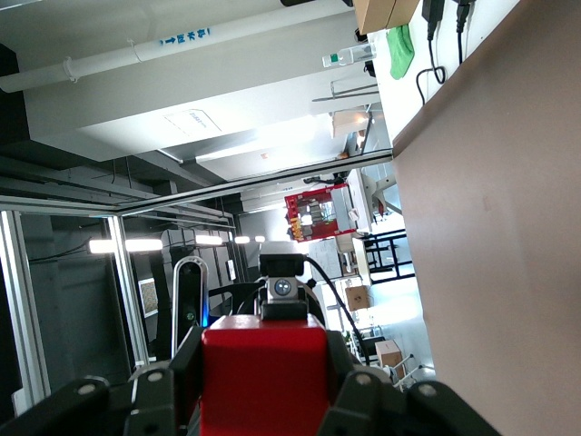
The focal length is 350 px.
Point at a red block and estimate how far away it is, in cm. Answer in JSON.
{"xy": [265, 367], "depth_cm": 13.9}
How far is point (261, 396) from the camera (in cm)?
13.8
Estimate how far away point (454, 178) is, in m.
0.87
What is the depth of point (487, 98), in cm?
64.9
